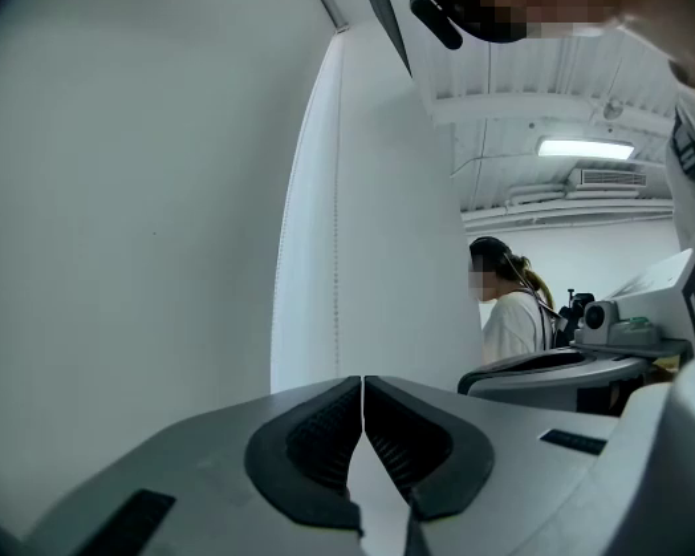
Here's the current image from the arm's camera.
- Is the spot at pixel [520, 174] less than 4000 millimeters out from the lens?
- yep
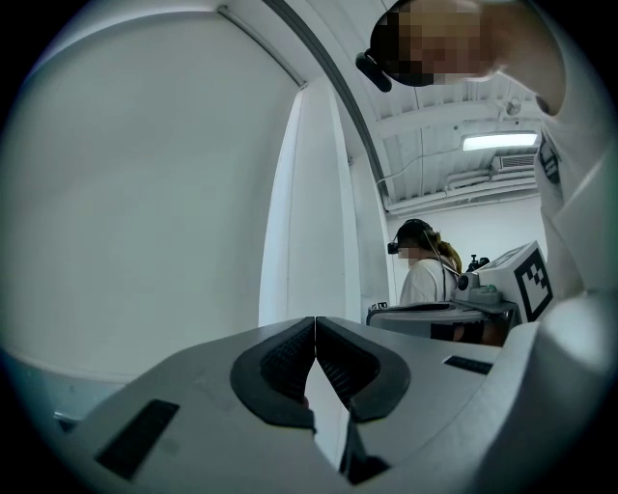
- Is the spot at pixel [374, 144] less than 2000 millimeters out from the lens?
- yep
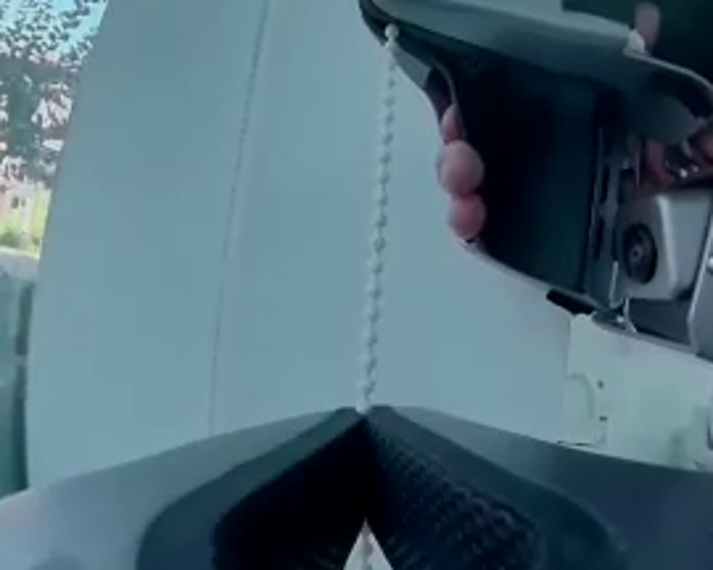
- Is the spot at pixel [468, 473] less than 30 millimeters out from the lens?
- nope
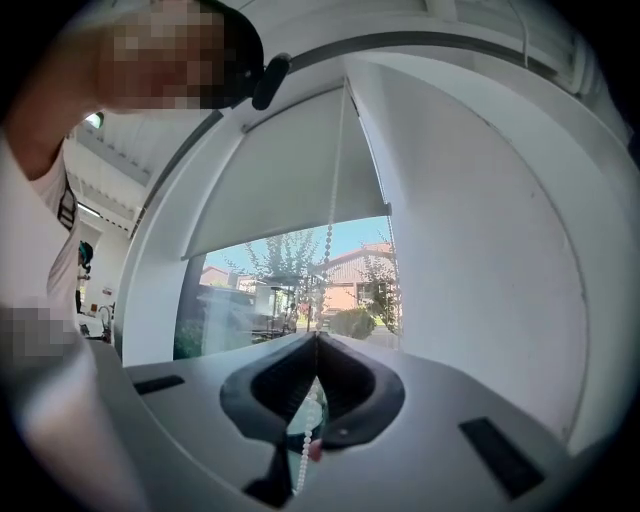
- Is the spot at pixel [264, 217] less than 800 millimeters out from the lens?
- yep
